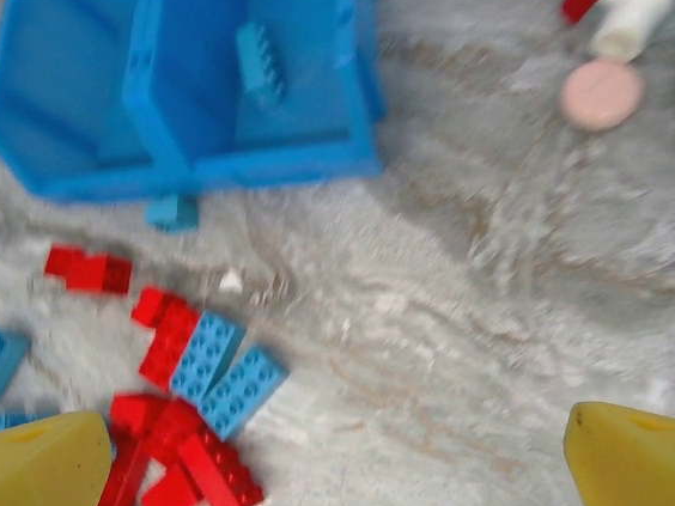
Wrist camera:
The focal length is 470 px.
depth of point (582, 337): 29.8 cm
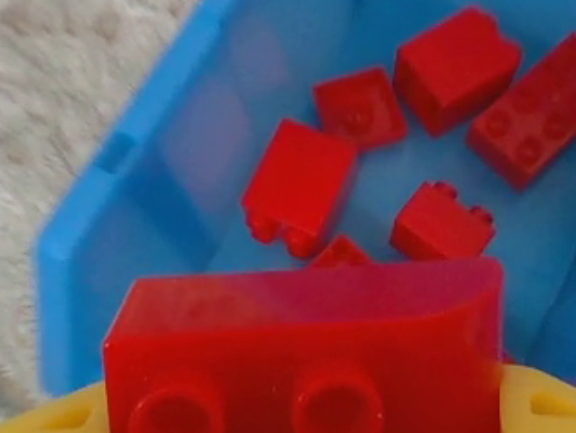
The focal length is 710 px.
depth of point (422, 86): 27.8 cm
